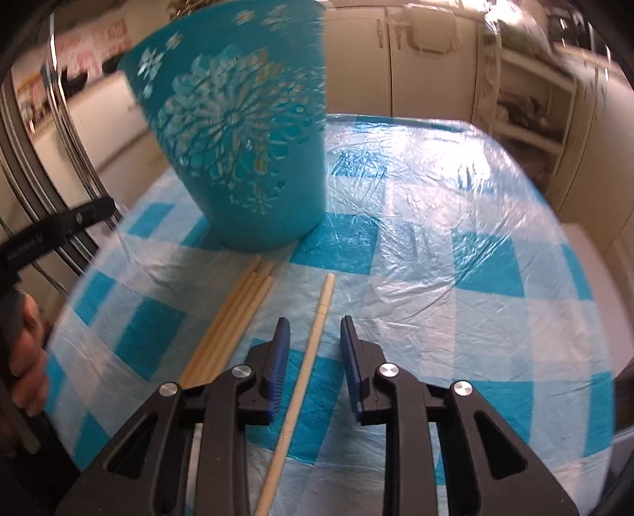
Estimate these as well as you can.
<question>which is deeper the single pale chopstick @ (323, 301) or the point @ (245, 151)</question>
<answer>the single pale chopstick</answer>
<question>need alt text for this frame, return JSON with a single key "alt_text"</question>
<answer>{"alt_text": "Wrist camera view of black gripper jaws over thin wooden sticks on a blue and white checked table, with a teal floral container behind them."}</answer>
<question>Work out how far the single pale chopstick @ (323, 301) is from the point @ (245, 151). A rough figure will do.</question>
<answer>9 cm</answer>
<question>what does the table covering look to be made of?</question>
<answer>It looks like thin, shiny, wrinkled plastic.</answer>
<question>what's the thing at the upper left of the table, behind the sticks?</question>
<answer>teal container with flower pattern</answer>
